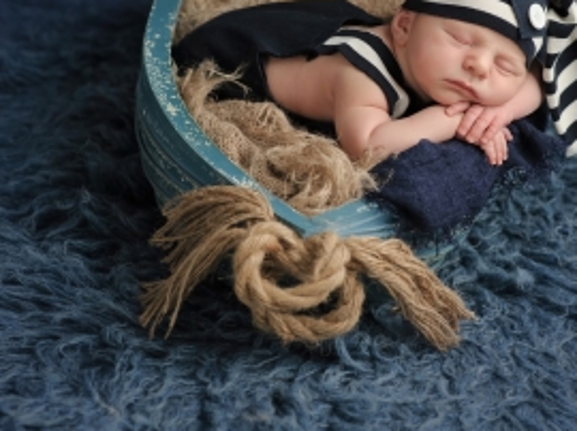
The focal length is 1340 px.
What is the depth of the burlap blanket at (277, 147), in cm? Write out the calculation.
Edge pixels: (178, 74), (359, 199)
Real size ≈ 20.9 cm
Size in the image = √((359 - 178)² + (199 - 74)²) = 220 px
Distance from the camera = focal length · real size / size in the image = 1340 · 20.9 / 220 = 127.3 cm
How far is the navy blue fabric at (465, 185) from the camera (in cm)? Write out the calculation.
Edge pixels: (400, 232), (554, 136)
Real size ≈ 17.0 cm
Size in the image = √((554 - 400)² + (232 - 136)²) = 181 px
Distance from the camera = focal length · real size / size in the image = 1340 · 17.0 / 181 = 125.9 cm
